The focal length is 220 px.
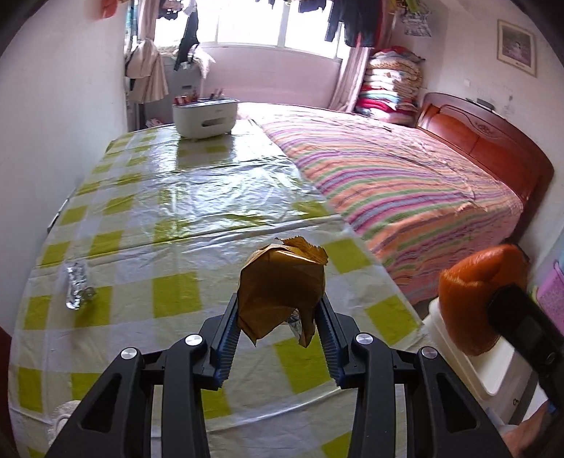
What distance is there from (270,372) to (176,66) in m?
1.992

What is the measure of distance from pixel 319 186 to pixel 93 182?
0.554m

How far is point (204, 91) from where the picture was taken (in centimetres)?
205.1

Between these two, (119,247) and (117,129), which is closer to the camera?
(119,247)

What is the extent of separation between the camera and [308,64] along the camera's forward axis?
221.2 cm

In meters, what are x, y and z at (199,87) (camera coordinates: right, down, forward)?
(-0.725, -1.271, 1.601)

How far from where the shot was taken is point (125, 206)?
32.8 cm

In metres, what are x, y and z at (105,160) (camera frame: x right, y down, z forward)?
(-0.517, -0.211, 0.483)

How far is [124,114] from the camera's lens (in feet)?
3.492

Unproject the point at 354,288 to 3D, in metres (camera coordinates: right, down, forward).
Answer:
(0.089, 0.071, 0.254)

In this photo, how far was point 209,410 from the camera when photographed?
0.130m

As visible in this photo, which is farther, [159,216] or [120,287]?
[159,216]

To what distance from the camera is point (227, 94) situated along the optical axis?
2173mm

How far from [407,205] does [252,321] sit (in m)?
0.446

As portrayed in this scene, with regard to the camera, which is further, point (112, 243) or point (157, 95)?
point (157, 95)

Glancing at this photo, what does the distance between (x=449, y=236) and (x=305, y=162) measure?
17.43 inches

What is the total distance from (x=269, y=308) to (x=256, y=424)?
0.411 feet

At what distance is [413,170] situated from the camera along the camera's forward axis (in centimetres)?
65.2

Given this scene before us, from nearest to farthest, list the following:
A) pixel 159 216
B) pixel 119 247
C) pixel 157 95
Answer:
1. pixel 119 247
2. pixel 159 216
3. pixel 157 95

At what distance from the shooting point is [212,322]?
0.085 meters

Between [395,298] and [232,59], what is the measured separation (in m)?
2.693

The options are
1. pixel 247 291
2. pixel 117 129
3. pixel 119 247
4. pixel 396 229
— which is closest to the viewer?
pixel 247 291

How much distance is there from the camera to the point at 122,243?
0.854 feet
